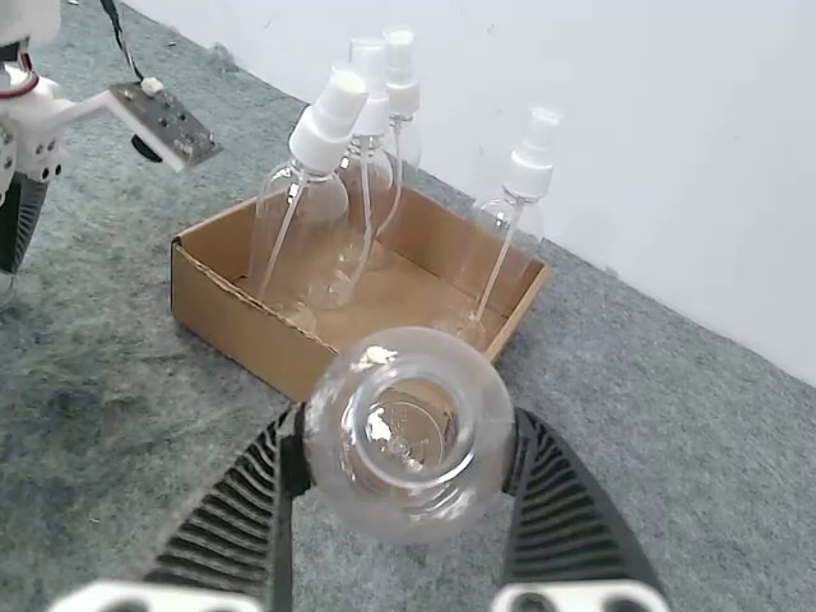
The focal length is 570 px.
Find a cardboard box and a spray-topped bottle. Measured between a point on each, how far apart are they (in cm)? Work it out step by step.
Cardboard box: pixel (400, 293), depth ~ 39.8 cm
Spray-topped bottle: pixel (403, 143), depth ~ 35.3 cm
Offset in the image plane ~ 9.1 cm
Depth offset = 39.8 - 35.3 = 4.5 cm
Distance = sqrt(offset in the image plane**2 + depth offset**2) = sqrt(9.1**2 + 4.5**2) = 10.2 cm
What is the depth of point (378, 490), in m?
0.111
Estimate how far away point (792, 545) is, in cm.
33.9
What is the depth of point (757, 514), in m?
0.347
